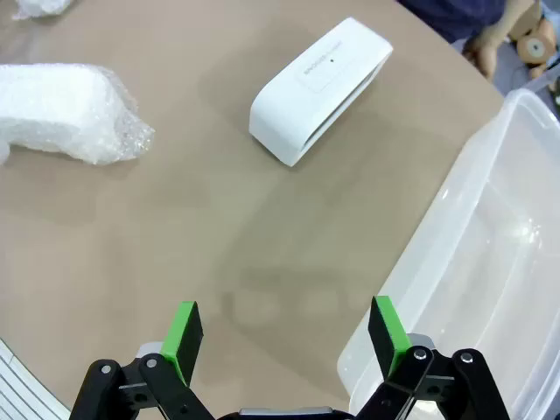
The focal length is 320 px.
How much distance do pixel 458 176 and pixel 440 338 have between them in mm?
160

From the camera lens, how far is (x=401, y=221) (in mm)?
289

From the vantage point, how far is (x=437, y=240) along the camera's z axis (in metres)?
0.214

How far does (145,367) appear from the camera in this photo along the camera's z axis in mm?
92

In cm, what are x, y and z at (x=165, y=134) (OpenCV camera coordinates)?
(-10.2, -7.3, 26.6)

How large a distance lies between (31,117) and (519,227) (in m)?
0.502

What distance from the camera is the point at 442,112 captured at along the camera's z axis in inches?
12.47

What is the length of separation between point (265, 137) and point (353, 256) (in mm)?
127

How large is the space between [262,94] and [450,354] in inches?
11.94

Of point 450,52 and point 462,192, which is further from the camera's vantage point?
point 450,52

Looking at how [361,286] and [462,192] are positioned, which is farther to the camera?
[361,286]

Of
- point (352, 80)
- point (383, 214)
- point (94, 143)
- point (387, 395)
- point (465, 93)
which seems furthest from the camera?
point (465, 93)

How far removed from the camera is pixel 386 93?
12.11 inches

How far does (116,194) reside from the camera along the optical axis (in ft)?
0.829

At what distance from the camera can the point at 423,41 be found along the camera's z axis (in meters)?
0.331

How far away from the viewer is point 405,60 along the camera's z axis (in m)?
0.320

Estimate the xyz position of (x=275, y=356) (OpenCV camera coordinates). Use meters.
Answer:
(-0.004, 0.119, 0.255)
